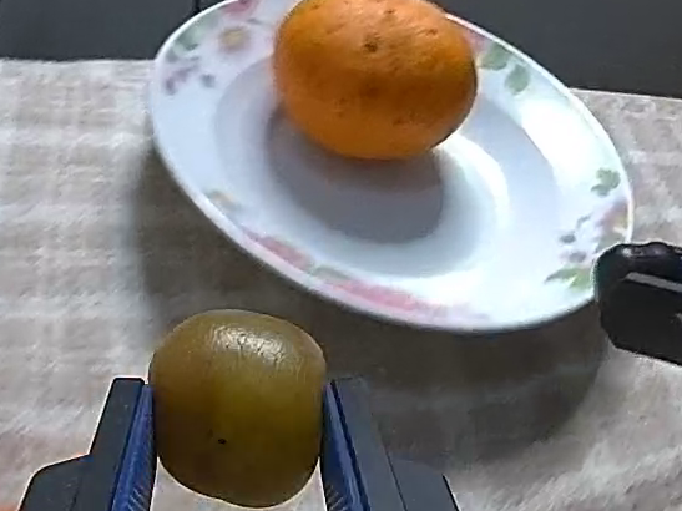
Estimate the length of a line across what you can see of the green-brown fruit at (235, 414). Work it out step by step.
True size ≈ 3.1 cm
Edge pixels: (231, 505), (241, 311)
Size in the image = √((241 - 231)² + (505 - 311)²) = 194 px
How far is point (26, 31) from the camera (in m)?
0.447
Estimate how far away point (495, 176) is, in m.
0.286
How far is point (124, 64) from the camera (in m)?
0.314
